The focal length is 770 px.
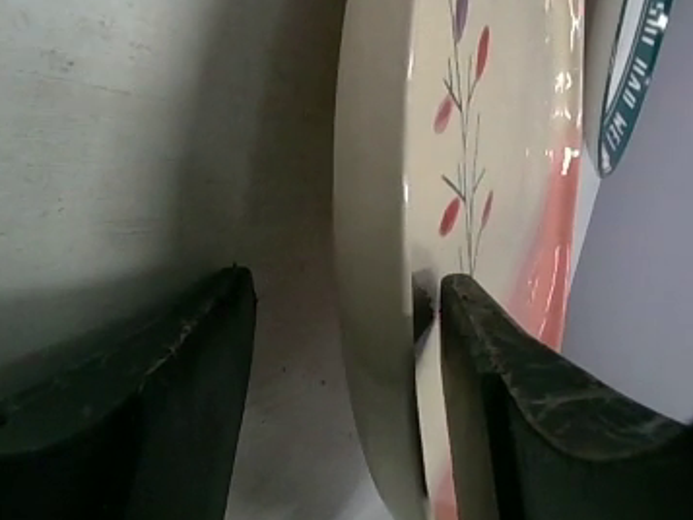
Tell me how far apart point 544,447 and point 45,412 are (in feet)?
0.167

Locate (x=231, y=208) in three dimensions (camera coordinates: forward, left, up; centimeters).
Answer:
(14.5, 2.2, 1.0)

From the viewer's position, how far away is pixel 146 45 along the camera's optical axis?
0.111m

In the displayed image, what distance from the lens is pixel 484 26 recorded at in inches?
8.26

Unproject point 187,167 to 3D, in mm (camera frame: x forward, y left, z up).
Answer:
(129, 27, 16)

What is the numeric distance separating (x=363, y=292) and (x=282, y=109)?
0.145ft

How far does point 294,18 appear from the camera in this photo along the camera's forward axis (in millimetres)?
142

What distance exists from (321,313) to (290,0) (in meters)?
0.083

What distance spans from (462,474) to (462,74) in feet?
0.391

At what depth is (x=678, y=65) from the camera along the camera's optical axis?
611mm

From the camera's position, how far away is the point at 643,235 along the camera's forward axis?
642 millimetres

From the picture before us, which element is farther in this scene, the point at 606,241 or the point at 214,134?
the point at 606,241

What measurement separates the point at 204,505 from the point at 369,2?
0.082 metres

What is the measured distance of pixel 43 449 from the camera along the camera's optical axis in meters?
0.065

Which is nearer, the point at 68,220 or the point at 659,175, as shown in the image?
the point at 68,220

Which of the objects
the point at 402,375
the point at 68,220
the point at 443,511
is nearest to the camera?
the point at 68,220

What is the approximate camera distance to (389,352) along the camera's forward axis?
0.129 meters

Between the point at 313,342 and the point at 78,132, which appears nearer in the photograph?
the point at 78,132

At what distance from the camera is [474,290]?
130mm

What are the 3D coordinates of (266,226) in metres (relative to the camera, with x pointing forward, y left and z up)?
(0.158, 0.016, 0.007)

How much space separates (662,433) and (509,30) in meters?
0.185

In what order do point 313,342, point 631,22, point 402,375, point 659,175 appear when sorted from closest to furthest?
point 402,375 < point 313,342 < point 631,22 < point 659,175

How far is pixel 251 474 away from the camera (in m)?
0.189
